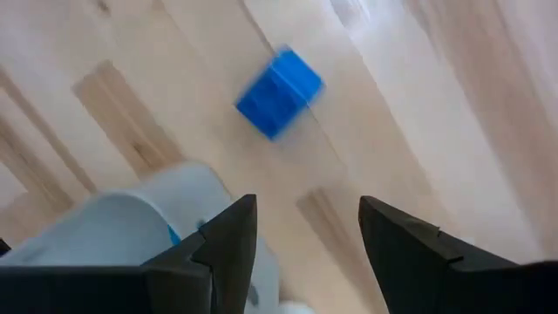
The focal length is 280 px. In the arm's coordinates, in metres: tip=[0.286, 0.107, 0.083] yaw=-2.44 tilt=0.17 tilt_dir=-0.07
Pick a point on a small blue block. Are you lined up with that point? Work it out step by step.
Small blue block: at (279, 92)
Where the gripper would land: (317, 155)
Error right in the picture ~ -0.023 m
Error up in the picture ~ 0.041 m
Picture right, in the arm's axes = (cos(yaw), sin(yaw)) = (cos(-2.44), sin(-2.44)) = (-0.764, -0.645)
Picture up, in the arm's axes = (-sin(yaw), cos(yaw)) = (0.645, -0.764)
Move = error right * picture right + error up * picture up = -0.023 * (-0.764, -0.645) + 0.041 * (0.645, -0.764) = (0.044, -0.016) m
New position = tip + move = (0.286, 0.107) + (0.044, -0.016) = (0.330, 0.091) m
Length of the move = sqrt(0.044**2 + (-0.016)**2) = 0.047 m
Lined up (within 0.02 m)? 0.047 >= 0.02, so no
